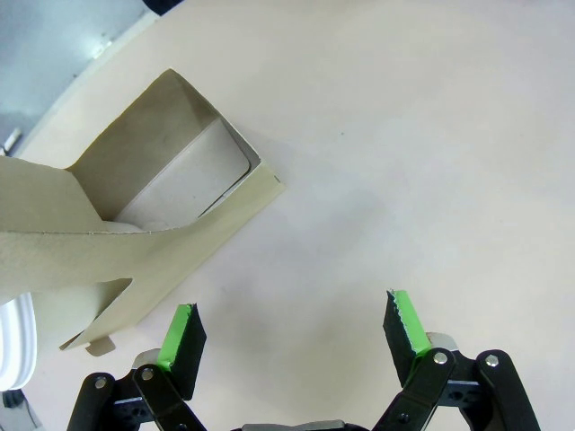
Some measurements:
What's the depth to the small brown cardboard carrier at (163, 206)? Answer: Roughly 261 mm
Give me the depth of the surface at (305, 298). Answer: Roughly 240 mm
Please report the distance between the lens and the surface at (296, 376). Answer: Roughly 237 mm
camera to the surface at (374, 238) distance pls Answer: Roughly 237 mm
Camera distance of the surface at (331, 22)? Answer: Roughly 253 mm
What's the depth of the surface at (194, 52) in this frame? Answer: Roughly 269 mm
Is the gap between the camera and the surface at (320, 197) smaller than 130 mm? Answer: No
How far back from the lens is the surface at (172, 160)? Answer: Roughly 261 mm
